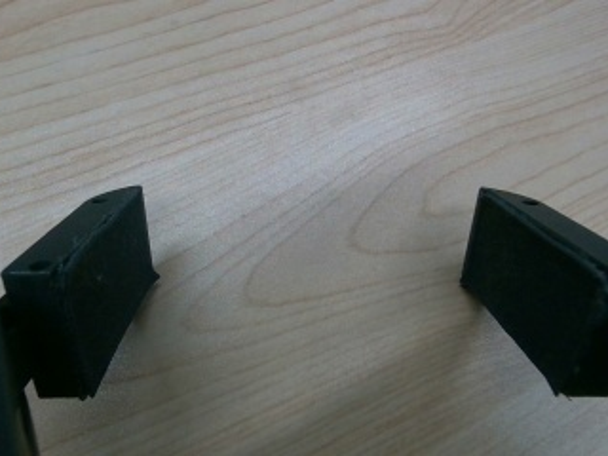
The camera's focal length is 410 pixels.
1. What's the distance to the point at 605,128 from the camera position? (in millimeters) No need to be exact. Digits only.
123
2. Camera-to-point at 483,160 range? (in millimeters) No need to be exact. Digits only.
116
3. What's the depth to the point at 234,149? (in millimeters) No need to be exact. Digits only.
113
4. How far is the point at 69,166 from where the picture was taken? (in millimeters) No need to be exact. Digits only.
108
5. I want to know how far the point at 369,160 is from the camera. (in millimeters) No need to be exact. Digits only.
114
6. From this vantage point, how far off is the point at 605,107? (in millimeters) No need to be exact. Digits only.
127
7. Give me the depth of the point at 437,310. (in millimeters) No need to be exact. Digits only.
99
